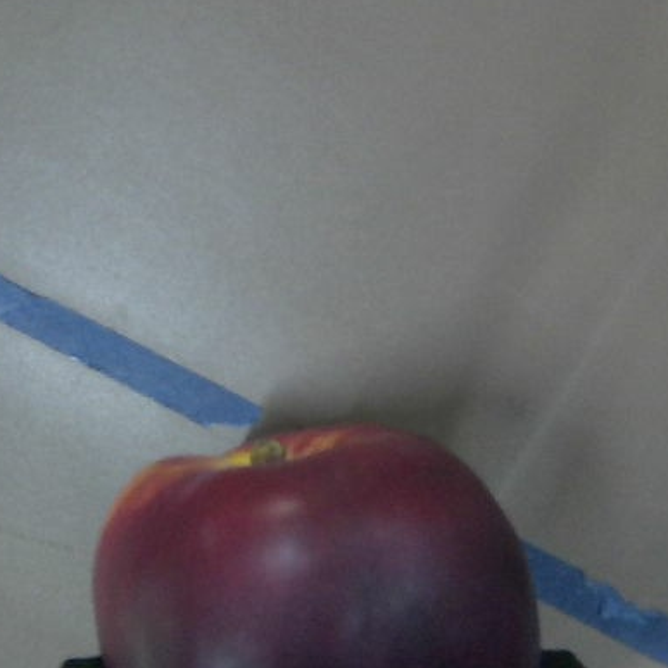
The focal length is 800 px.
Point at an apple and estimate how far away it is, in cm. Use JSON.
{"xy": [315, 601], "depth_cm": 11.9}
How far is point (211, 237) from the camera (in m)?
0.159
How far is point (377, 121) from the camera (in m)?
0.147
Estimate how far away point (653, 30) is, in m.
0.134
